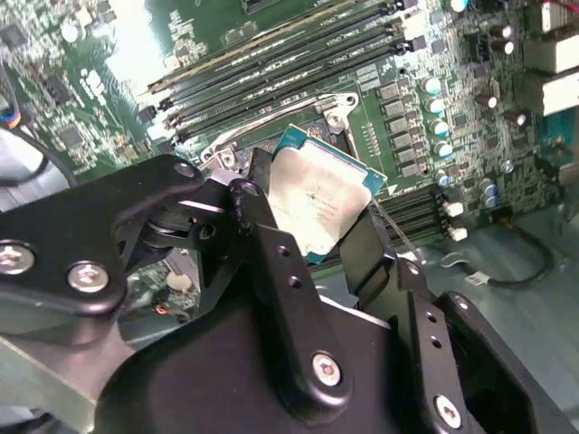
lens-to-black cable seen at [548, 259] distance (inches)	8.3
